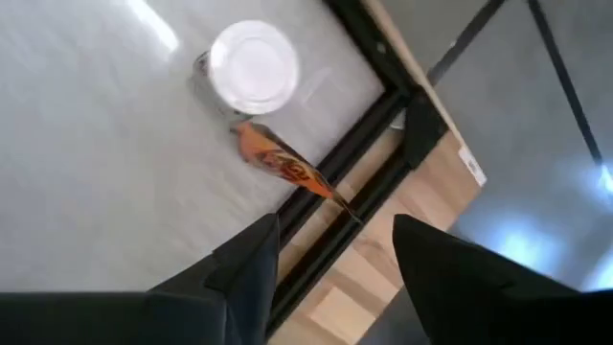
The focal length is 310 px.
you need to point at the jar at (x=253, y=66) - up or down in your camera picture?
Answer: Up
Give me the side offset to the jar at (x=253, y=66), measured from the fingertips.
Answer: 1.5 in left
how far ahead of the gripper tips is the jar at (x=253, y=66) along its axis
Answer: 2.6 in
